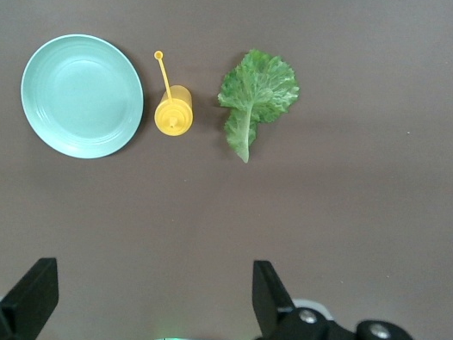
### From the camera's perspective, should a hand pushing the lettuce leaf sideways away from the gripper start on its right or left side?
left

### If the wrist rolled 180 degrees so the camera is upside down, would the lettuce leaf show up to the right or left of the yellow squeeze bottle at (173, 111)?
left

